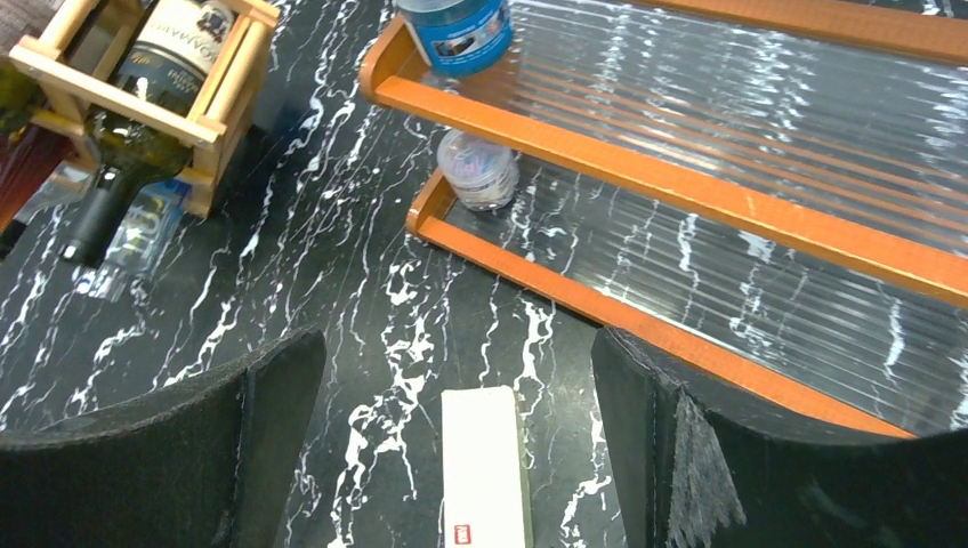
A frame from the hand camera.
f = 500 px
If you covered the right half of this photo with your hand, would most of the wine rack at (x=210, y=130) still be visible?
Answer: Yes
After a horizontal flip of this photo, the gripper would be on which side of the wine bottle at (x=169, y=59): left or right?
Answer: Left
